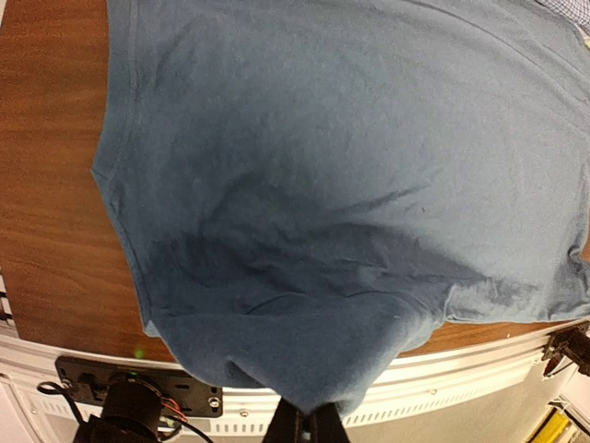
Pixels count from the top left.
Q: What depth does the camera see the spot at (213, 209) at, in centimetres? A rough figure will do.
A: 25 centimetres
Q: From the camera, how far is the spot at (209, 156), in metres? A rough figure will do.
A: 0.23 metres
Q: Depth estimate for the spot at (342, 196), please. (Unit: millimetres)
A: 264 millimetres
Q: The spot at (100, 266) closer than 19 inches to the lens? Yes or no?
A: Yes
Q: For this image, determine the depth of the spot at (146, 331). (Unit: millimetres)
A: 245 millimetres
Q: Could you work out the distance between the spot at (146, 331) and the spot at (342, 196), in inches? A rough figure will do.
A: 8 inches
